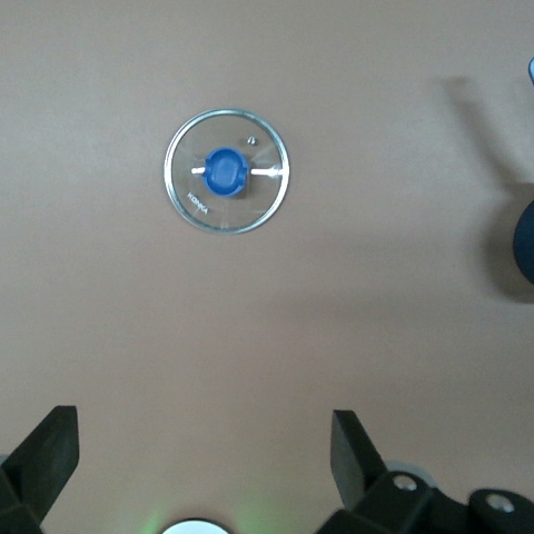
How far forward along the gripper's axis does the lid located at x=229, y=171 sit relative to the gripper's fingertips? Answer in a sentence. Along the tool axis, the lid located at x=229, y=171 sits beyond the tool tip by 403 millimeters.
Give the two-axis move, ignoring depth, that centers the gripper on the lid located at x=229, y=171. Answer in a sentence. Before approaching the lid located at x=229, y=171, the arm must first move 6 millimeters to the right and 155 millimeters up.
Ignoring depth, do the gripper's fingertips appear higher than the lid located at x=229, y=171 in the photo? No.
